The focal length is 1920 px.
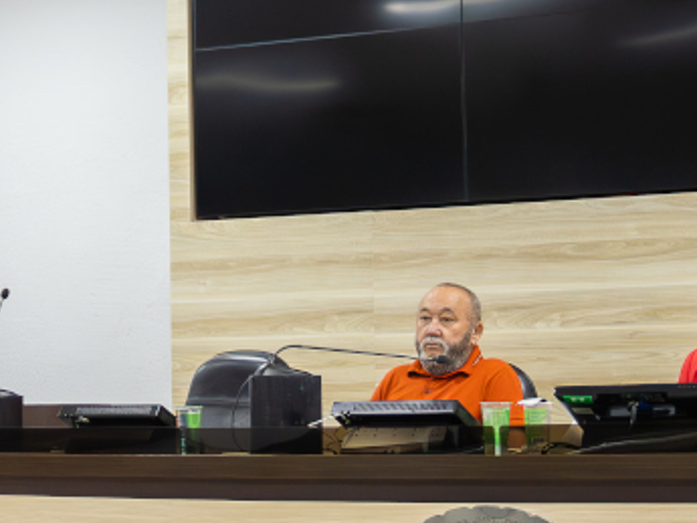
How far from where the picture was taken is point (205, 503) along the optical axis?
175 inches

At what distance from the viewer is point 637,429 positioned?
4129 mm

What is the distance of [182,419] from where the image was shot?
183 inches

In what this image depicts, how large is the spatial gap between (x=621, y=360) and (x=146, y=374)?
1.80 metres

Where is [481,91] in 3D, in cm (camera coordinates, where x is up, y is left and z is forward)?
(56, -43, 651)

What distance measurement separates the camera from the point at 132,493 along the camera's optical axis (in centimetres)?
453

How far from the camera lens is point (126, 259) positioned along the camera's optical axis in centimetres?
722

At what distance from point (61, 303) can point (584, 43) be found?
224 cm

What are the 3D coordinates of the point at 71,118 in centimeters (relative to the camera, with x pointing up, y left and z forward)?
(55, 107, 736)

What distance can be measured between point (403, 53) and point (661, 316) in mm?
1232

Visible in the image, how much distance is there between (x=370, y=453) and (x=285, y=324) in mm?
2380

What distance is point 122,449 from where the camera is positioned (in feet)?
15.2

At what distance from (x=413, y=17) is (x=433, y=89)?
262mm

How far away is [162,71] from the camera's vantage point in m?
7.19

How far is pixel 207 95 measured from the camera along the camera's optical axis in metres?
6.84

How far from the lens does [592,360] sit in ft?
20.8

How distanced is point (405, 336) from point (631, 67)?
1133 mm

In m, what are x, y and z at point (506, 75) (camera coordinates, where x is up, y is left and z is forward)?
(0.61, -0.51, 6.48)
